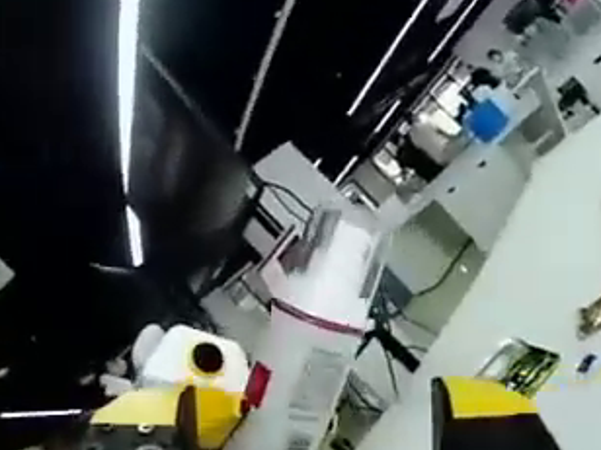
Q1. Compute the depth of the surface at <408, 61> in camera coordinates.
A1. The surface at <408, 61> sits about 541.7 cm away.

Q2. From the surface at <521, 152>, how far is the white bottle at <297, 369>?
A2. It comes to 293.3 cm.

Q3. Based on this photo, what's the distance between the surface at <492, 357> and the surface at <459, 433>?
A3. approx 54.1 cm

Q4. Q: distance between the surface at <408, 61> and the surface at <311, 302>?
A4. Somewhere around 598.9 cm.

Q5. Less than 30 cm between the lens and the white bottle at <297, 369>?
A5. yep

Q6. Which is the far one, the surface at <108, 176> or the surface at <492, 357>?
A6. The farther one is the surface at <108, 176>.

